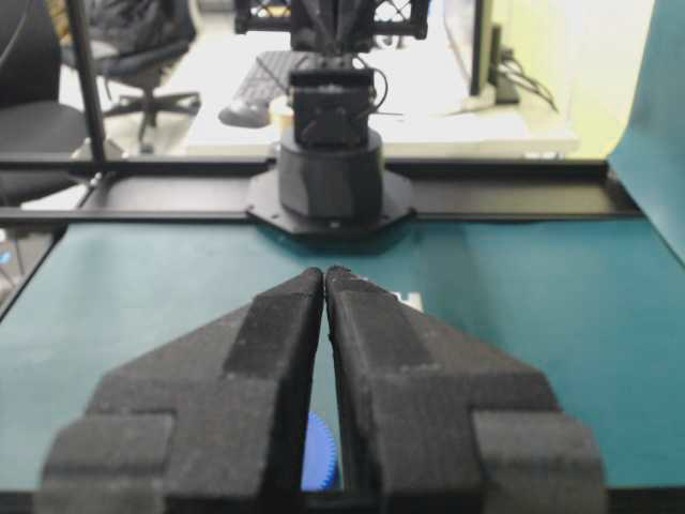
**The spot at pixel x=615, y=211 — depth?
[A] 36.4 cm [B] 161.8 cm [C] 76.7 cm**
C

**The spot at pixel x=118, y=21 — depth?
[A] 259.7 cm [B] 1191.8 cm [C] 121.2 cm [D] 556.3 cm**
A

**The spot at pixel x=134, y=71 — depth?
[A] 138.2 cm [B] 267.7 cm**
B

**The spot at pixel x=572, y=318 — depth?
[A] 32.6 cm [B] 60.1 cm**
B

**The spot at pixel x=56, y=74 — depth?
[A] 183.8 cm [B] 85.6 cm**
A

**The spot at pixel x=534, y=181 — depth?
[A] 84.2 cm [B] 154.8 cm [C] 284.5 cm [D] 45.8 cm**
A

